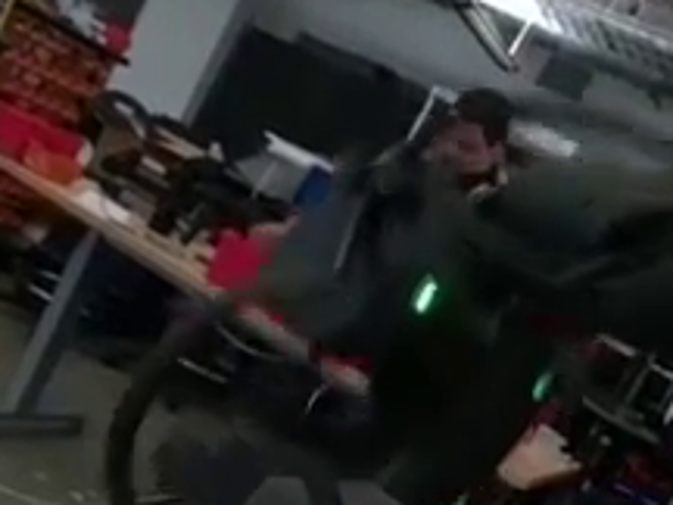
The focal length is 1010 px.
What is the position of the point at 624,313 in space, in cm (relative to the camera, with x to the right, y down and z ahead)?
(10.3, 2.3, 37.5)

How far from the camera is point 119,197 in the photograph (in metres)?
3.328

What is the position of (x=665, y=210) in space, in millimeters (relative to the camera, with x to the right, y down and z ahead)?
(121, -15, 392)

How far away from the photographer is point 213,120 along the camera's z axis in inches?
203.03

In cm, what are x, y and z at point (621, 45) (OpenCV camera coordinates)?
(125.3, -90.8, 475.6)

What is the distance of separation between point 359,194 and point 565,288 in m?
0.081

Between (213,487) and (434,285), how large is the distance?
13.8 centimetres

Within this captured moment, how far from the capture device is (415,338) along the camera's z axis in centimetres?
34.7

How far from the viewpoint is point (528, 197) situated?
1.343ft

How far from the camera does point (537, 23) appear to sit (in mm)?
4866

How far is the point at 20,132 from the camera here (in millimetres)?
3340

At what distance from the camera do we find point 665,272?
0.384 m

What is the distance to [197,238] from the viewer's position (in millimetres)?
3175

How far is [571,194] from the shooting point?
0.405 m
